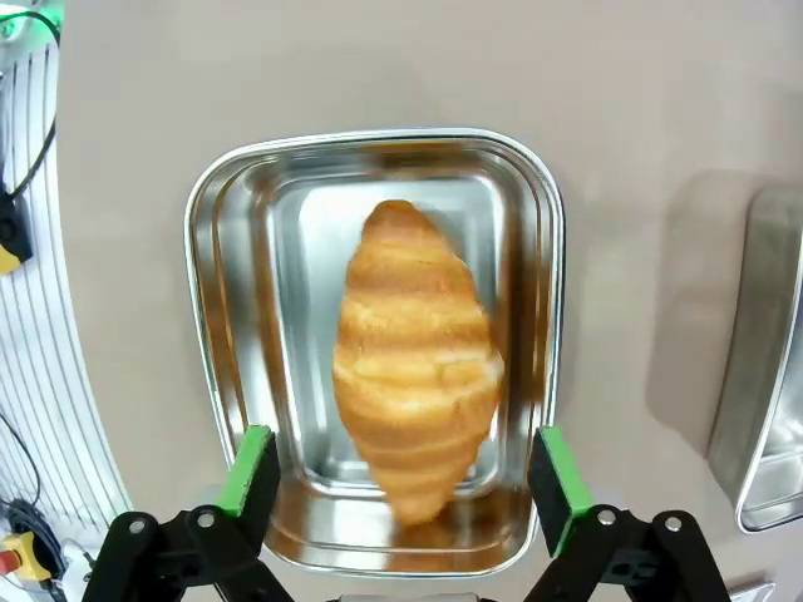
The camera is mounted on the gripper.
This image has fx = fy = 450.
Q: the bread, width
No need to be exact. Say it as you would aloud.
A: sixty-three millimetres
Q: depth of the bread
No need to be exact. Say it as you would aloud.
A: one hundred sixty millimetres
